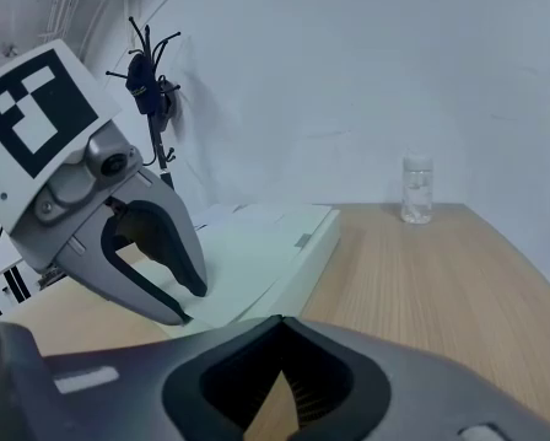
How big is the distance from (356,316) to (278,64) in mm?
752

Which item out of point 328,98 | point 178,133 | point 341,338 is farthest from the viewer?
point 178,133

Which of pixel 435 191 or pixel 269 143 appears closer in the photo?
pixel 435 191

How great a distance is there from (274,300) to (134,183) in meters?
0.14

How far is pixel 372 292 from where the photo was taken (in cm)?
19.6

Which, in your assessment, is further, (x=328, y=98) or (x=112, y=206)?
(x=328, y=98)

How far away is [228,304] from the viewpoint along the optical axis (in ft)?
0.47

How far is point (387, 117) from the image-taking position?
45.3 centimetres

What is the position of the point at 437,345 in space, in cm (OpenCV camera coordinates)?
(14.1, 10.8, 10.8)

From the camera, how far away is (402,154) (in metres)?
0.47

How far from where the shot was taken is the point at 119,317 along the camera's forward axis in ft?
0.77

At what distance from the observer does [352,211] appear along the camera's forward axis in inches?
19.90

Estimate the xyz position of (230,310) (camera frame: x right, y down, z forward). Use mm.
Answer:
(-36, 70, 135)

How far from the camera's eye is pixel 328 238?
0.906ft

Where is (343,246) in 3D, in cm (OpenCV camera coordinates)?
(12.5, 4.7, 32.6)

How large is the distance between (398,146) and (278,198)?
0.46m

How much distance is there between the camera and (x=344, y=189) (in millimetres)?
592

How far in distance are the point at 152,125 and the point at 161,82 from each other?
30.6 centimetres

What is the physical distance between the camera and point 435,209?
15.78 inches

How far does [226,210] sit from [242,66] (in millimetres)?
570

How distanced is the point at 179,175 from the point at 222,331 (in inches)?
43.55

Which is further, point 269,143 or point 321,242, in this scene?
point 269,143

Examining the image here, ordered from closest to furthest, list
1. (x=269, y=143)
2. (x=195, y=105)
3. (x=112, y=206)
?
1. (x=112, y=206)
2. (x=269, y=143)
3. (x=195, y=105)
